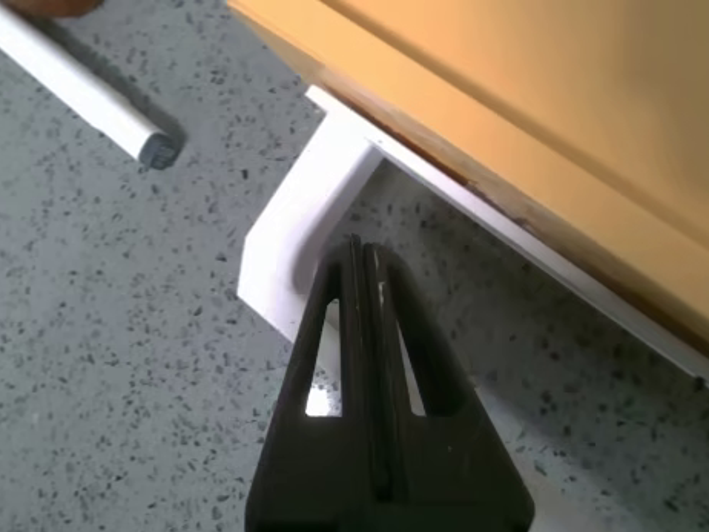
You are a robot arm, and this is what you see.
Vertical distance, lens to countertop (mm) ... 163
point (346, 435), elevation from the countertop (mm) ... 92
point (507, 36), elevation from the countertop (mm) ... 74
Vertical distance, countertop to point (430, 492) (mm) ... 97
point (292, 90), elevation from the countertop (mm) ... 0
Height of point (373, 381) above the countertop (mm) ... 81
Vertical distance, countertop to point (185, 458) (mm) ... 0
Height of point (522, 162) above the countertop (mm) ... 79
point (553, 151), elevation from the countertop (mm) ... 78
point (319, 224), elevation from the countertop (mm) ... 40
